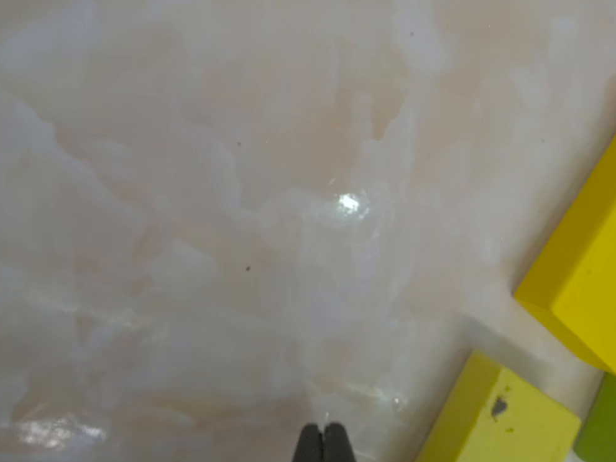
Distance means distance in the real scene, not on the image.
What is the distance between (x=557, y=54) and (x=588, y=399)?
9.6 cm

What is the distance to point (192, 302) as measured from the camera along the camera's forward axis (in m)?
0.101

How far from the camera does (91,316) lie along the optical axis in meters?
0.097

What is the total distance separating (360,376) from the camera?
109 mm

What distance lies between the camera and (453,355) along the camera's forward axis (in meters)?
0.114

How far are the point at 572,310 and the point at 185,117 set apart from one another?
0.344 feet

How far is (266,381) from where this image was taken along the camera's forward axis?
0.105 meters

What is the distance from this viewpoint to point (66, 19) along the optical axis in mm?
93

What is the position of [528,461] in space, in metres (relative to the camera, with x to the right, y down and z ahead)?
(0.055, 0.054, 0.104)

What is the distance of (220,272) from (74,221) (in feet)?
0.110

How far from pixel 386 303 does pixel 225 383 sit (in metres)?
0.044

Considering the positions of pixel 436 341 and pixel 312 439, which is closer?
pixel 312 439

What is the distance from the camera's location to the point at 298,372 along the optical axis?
10.6 cm

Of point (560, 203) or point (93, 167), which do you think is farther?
point (560, 203)

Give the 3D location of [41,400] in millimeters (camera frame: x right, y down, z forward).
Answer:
(-59, 35, 96)

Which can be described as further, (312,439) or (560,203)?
(560,203)

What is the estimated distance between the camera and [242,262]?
10.2cm

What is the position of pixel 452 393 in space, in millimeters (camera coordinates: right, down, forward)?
(39, 41, 112)

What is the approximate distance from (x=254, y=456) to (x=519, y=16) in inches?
5.13

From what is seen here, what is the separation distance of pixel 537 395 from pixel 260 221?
8.0cm

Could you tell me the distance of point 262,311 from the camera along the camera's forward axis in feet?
0.341
